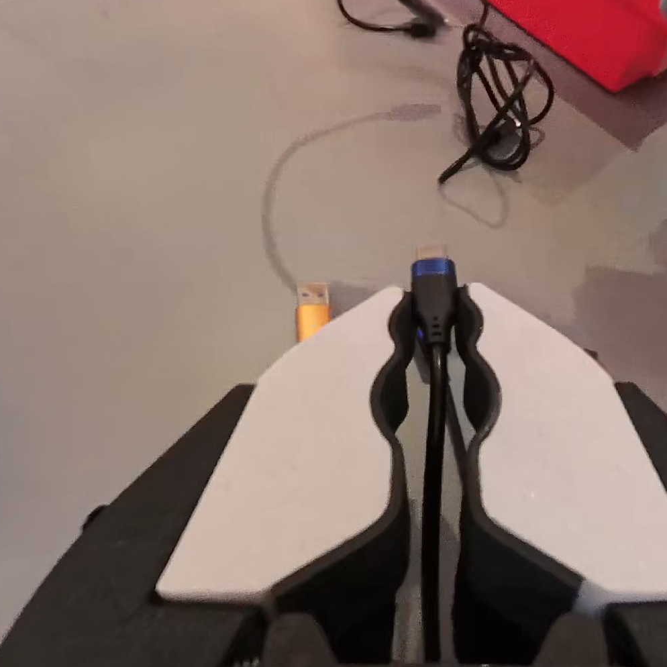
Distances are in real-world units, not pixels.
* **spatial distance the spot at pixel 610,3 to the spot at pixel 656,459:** 0.316 m
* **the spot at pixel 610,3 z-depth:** 0.281 m
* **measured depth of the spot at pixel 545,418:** 0.081 m
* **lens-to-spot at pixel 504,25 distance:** 0.346 m
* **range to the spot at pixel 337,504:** 0.074 m
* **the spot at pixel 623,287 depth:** 0.239 m
